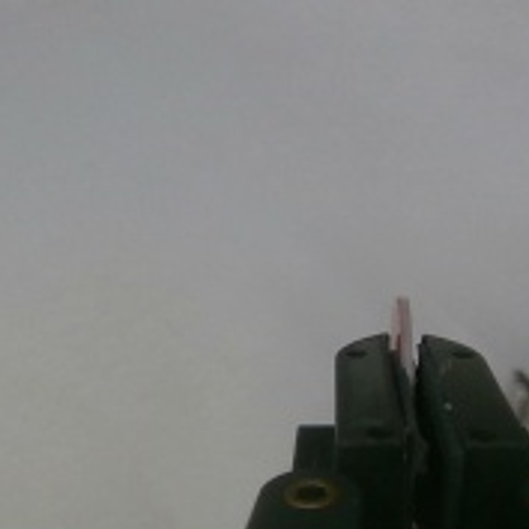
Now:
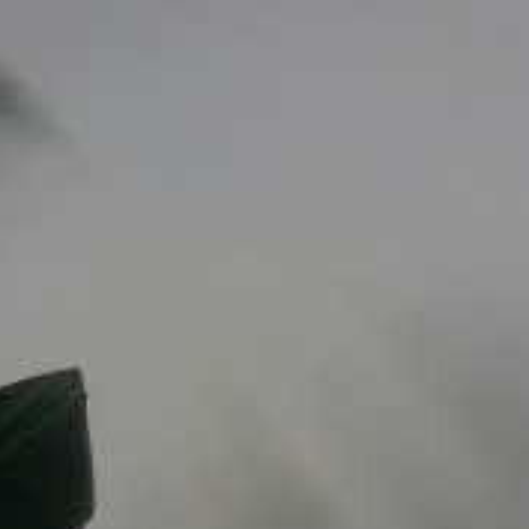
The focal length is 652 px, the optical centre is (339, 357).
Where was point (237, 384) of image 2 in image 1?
[81, 399]
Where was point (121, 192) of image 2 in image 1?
out of view
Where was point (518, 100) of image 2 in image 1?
[332, 154]
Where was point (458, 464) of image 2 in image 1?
[232, 467]
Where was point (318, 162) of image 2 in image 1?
[163, 202]
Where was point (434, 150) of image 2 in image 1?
[258, 198]
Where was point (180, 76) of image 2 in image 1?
[54, 98]
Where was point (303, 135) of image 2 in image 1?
[154, 174]
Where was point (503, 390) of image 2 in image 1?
[272, 412]
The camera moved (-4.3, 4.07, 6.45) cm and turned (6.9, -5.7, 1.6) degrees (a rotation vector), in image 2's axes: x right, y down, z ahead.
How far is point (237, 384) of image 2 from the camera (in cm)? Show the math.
In image 1: (81, 399)
Lens distortion: small
With the camera's turn undone = (81, 399) rotated by (-6.9, 5.7, -1.6) degrees = (152, 482)
Parallax in y = 482 − 384 = 98 px
Pixels from centre = 482 − 357 = 125 px
Depth = (focal length × move down − pixels from centre × move ahead) ÷ parallax = (652 × 4.07 − 125 × 6.45) ÷ 98 = (2653.64 − 806.25) ÷ 98 = 1847.39 ÷ 98 = 18.9 cm
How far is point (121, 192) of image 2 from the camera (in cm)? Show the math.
In image 1: out of view, so can't triangulate
Depth by eye ≈ 24.9 cm
